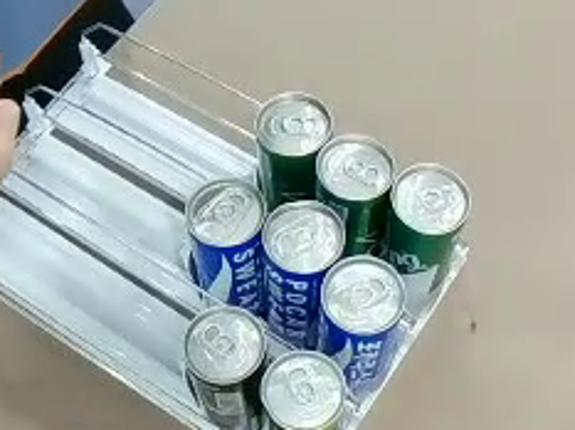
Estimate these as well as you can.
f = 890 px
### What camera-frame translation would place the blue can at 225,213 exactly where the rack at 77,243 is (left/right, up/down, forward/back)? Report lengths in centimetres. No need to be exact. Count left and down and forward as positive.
[12, 0, 15]

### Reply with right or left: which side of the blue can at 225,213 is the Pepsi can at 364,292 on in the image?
right

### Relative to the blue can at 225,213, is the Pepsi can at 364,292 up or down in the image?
down

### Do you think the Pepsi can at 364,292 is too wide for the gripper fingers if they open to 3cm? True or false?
True.

